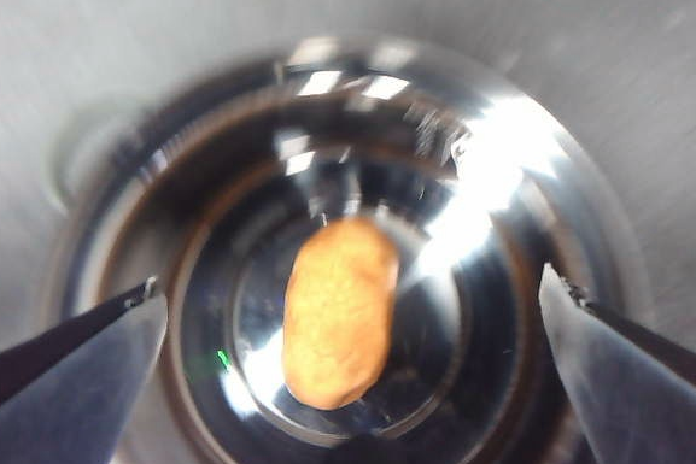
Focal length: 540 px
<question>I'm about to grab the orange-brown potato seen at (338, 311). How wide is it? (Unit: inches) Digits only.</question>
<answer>2.0</answer>
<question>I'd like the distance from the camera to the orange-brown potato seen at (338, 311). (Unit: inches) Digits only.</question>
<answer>9.5</answer>
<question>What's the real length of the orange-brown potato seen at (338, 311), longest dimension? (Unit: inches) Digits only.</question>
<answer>3.5</answer>
